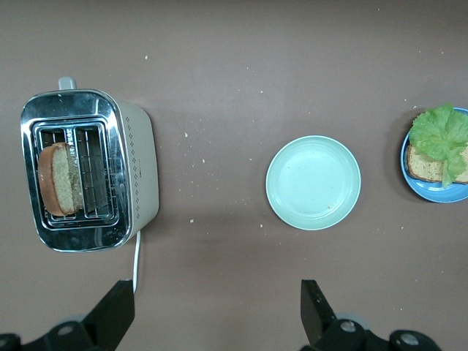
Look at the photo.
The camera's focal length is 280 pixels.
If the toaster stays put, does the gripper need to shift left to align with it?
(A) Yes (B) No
(A) Yes
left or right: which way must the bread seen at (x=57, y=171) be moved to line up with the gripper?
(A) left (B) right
(B) right
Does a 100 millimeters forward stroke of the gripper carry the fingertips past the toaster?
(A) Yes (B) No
(B) No
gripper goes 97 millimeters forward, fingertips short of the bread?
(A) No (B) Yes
(B) Yes
